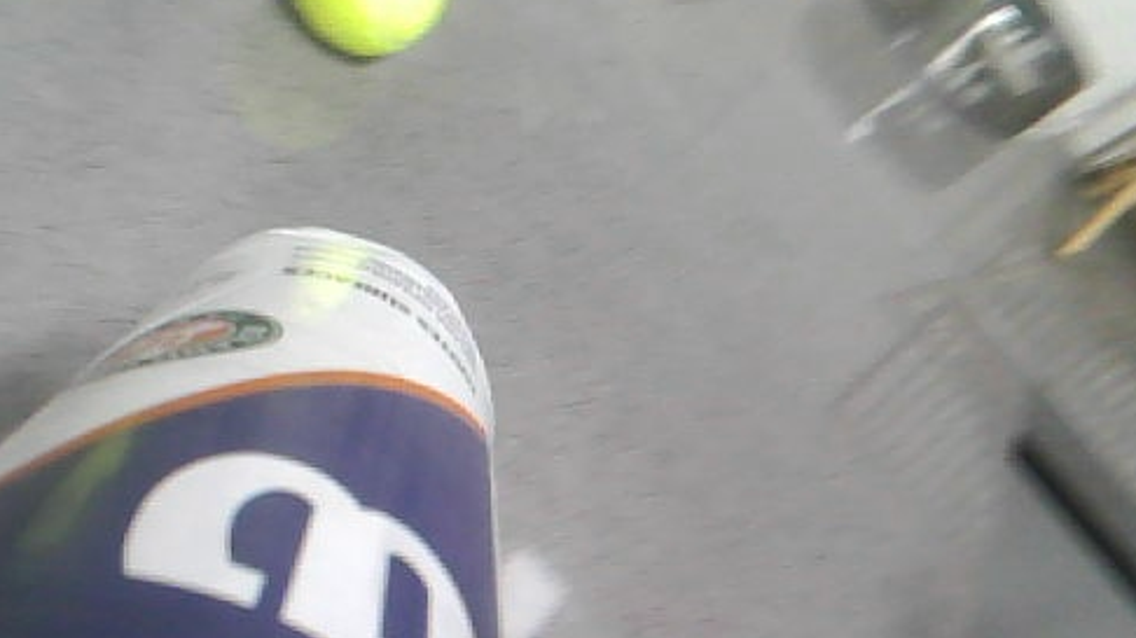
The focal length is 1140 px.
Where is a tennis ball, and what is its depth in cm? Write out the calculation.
Pixel: (368, 12)
Opposite edges: (300, 12), (442, 12)
Size in the image = 442 - 300 = 142 px
Real size ~ 6.1 cm
Distance from the camera = focal length * real size / size in the image = 1140 * 6.1 / 142 = 49.0 cm
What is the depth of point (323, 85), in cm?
49.1
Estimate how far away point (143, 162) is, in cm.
41.0
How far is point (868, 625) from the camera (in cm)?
55.0
